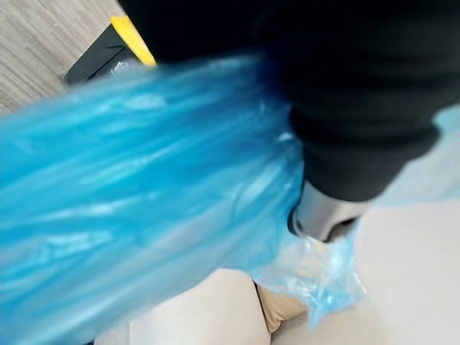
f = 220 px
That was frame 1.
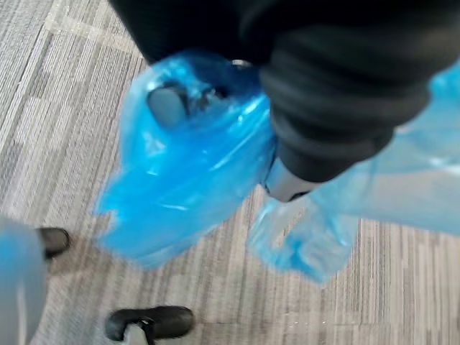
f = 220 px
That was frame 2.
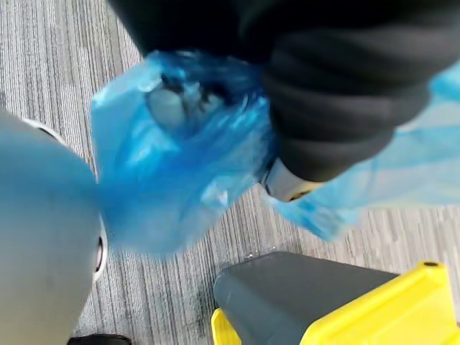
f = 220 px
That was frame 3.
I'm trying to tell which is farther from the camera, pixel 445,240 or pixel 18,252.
pixel 445,240
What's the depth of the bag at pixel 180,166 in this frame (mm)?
90 mm
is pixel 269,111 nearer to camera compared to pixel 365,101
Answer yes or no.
no
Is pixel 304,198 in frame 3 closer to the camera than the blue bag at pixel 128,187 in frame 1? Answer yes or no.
no
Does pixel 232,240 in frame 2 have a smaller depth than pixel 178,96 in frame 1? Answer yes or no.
no
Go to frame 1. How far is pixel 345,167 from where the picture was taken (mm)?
68 mm
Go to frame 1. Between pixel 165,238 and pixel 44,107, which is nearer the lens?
pixel 44,107
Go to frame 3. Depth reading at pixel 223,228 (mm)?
633 mm
